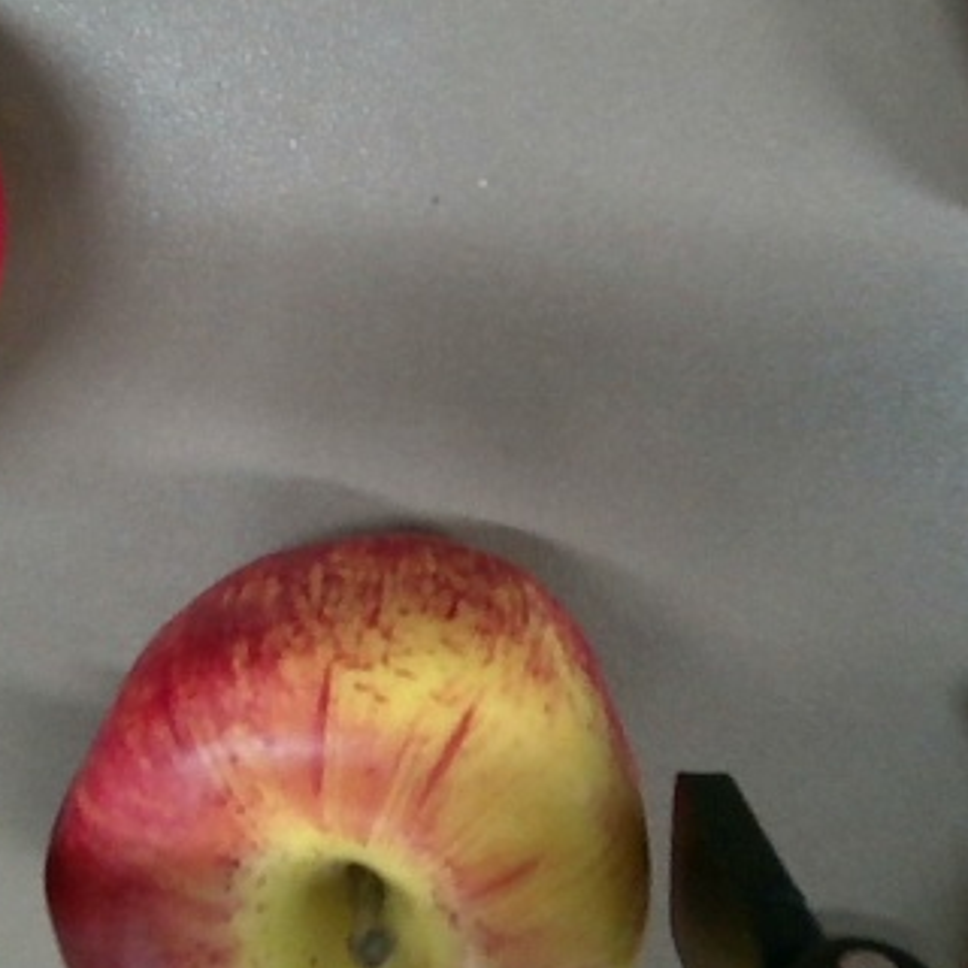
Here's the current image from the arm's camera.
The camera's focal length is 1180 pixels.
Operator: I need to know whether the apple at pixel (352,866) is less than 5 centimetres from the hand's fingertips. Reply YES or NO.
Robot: YES.
